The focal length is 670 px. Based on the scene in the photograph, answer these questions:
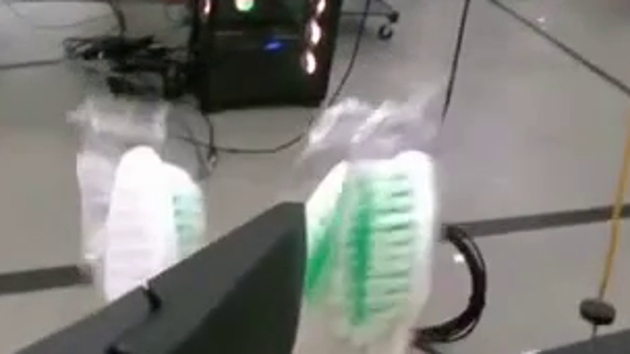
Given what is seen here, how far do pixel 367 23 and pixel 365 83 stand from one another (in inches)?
26.75

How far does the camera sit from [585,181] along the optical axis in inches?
87.16

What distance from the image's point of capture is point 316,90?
7.999 ft

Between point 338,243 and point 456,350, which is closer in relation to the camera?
point 338,243

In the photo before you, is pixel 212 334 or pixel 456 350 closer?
pixel 212 334

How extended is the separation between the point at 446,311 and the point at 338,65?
149.3cm

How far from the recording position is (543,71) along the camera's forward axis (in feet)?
10.116

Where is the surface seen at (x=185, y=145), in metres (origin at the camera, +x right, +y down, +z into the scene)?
(-0.385, -0.100, 2.126)

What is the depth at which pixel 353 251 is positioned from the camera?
0.401 ft

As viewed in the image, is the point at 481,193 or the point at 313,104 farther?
the point at 313,104

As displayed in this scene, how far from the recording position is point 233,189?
1955 mm

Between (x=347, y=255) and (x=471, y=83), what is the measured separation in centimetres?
280.6

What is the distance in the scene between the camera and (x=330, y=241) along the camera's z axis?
123mm

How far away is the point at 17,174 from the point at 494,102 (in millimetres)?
1735

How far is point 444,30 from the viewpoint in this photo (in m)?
3.404

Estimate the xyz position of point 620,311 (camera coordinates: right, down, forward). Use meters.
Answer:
(0.776, 0.345, 1.653)

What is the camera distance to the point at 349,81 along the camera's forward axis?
267.9cm
